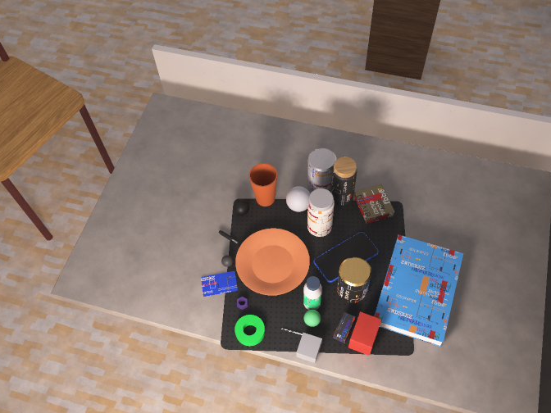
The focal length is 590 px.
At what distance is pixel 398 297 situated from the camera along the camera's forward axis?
1.410 meters

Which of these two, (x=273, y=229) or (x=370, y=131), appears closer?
(x=273, y=229)

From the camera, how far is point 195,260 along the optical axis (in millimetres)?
1516

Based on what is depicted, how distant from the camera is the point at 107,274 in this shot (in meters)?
1.505

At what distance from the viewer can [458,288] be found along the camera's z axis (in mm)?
1451

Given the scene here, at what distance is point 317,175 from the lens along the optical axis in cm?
153.4

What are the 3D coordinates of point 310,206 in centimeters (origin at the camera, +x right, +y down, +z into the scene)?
(8.4, -0.1, 143.7)

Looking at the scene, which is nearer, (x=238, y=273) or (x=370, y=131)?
(x=238, y=273)

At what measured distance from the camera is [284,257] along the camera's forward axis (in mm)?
1504

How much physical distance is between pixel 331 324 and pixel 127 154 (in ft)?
2.487

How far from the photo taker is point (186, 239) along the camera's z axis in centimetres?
154.7

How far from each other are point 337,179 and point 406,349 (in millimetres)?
436

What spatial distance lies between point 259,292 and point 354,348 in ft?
0.851

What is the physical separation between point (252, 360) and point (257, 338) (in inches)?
29.06

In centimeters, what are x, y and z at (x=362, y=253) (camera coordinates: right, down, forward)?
(21.7, 11.9, 149.7)

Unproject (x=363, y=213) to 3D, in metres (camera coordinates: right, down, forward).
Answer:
(0.229, 0.018, 1.547)

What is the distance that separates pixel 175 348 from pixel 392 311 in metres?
0.992

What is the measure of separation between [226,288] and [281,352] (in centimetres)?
21.2

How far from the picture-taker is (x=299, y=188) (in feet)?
5.041

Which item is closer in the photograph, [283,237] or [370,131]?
[283,237]

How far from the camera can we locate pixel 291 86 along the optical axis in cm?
172.8
